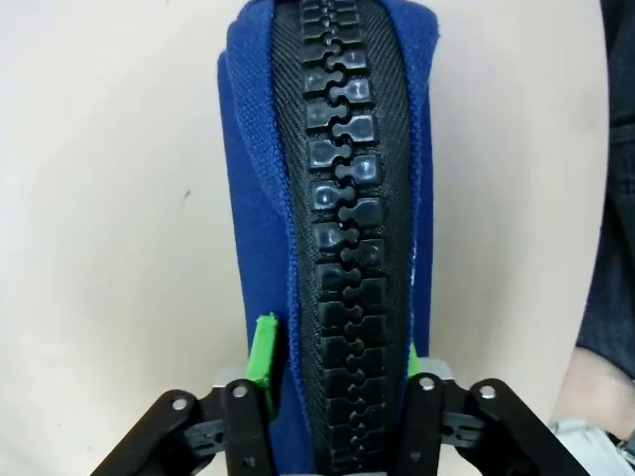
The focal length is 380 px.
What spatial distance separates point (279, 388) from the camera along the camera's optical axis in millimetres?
116

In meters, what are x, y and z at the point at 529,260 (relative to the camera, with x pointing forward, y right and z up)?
(0.169, 0.104, -0.011)

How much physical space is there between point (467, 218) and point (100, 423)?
240 mm

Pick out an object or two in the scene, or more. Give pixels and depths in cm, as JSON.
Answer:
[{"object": "pouch", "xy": [249, 193], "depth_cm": 13.5}, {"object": "table", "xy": [98, 245], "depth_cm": 16.7}]

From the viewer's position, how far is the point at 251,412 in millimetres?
92

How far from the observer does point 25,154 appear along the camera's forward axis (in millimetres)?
156

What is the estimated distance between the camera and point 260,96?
7.7cm

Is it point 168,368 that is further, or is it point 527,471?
point 168,368

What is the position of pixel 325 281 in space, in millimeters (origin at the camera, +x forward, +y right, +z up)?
(76, 2, -9)

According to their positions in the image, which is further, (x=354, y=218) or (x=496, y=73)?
(x=496, y=73)

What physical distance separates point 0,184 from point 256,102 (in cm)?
18.0

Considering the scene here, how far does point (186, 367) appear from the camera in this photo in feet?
0.60

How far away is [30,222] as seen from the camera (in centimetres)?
16.4

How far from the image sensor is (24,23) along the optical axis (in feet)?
0.45

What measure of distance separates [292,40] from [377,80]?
0.064ft

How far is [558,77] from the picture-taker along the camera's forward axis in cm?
14.8
